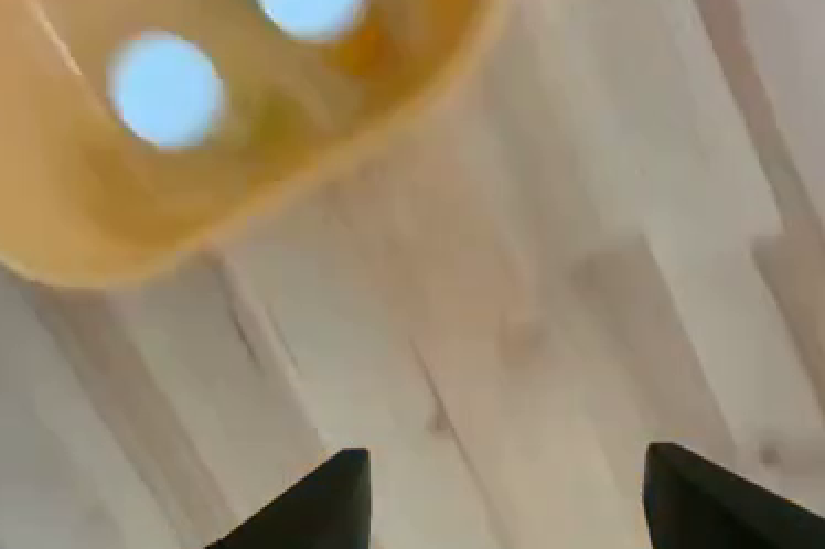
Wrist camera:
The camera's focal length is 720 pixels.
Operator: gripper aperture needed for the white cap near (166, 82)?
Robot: 3.0 centimetres
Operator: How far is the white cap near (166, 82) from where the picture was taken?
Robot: 18.0 centimetres
